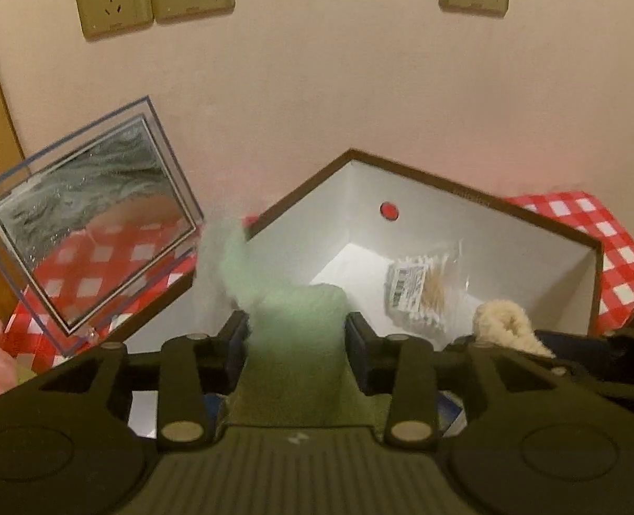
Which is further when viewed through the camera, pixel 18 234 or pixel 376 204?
pixel 376 204

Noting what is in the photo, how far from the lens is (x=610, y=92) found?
397 millimetres

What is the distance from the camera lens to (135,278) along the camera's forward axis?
0.372 meters

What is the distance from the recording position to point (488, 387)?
7.4cm

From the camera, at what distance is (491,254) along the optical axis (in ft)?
1.070

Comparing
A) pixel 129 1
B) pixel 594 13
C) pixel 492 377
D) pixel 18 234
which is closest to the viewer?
pixel 492 377

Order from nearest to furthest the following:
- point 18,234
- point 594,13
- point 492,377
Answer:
point 492,377
point 18,234
point 594,13

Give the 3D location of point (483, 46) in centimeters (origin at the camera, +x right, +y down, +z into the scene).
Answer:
(19.0, -23.0, 36.1)

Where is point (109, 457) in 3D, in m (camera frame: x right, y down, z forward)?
(-0.033, 0.033, 0.051)

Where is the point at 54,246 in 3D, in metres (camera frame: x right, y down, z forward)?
(-0.233, -0.005, 0.293)

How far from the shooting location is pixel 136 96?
14.63 inches

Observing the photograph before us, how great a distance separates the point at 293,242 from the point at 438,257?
5.38 inches

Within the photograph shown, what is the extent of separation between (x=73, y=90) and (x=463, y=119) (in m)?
0.459

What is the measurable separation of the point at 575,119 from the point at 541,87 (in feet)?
0.273

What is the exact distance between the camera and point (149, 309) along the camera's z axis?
22.6 centimetres

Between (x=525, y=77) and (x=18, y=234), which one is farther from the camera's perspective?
(x=525, y=77)

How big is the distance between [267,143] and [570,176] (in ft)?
1.438

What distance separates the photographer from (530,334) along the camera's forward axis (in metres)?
0.174

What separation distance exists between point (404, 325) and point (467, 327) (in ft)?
0.195

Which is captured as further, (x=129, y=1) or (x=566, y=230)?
(x=129, y=1)

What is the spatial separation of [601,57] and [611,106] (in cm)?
8.1

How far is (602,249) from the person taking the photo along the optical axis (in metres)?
0.245

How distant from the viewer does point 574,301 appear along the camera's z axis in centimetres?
27.3
